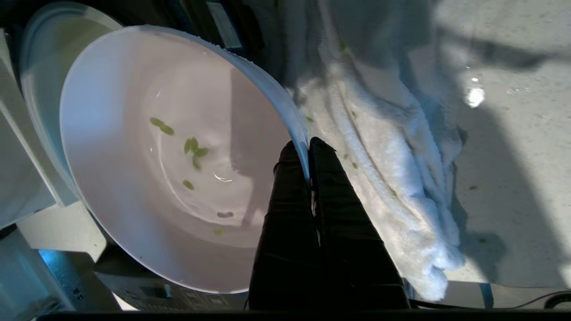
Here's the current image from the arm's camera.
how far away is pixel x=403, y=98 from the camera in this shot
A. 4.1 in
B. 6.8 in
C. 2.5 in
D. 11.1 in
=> D
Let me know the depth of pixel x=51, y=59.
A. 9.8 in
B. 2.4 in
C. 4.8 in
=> A
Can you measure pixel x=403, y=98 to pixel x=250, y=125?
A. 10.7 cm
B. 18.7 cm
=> B
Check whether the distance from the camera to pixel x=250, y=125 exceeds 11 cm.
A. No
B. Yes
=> B
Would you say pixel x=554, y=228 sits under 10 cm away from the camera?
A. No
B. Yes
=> A
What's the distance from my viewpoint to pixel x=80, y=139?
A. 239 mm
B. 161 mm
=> B
